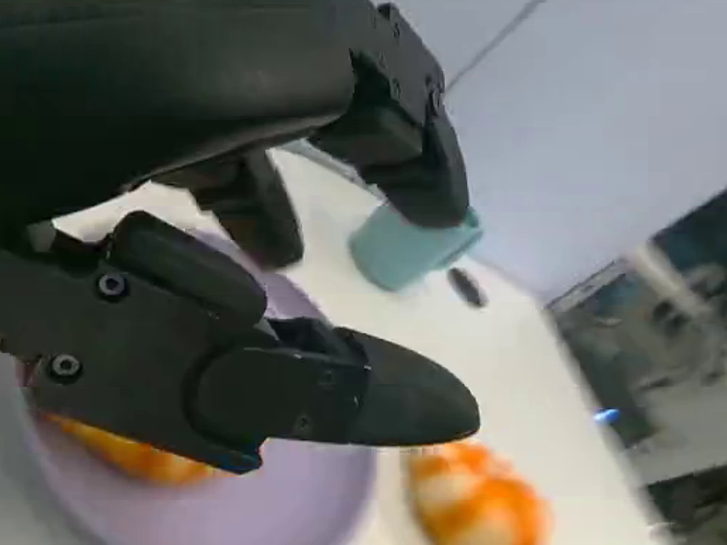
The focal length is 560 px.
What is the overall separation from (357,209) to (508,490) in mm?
340

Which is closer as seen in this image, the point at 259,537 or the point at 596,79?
the point at 259,537

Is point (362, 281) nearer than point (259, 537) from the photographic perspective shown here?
No

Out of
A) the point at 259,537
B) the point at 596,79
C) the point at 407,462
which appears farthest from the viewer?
the point at 596,79

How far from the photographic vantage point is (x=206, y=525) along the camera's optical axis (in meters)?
0.258

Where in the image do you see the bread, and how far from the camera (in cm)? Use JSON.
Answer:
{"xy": [130, 455], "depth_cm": 23.9}

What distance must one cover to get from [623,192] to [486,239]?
0.174 metres

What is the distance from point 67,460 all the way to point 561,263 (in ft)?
2.220

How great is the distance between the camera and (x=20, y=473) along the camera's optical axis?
22.7 cm

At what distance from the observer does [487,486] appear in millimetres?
368

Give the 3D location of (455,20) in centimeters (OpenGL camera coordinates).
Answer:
(8.1, 22.3, -48.2)

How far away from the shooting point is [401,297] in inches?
21.66

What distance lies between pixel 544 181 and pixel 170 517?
545mm

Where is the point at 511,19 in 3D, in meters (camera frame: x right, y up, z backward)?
(0.133, 0.228, -0.489)

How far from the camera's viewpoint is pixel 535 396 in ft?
2.026

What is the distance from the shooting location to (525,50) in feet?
1.689

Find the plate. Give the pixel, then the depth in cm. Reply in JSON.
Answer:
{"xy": [277, 521], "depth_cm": 28.3}

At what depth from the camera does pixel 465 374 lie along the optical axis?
1.767ft

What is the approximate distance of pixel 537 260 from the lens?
30.04 inches
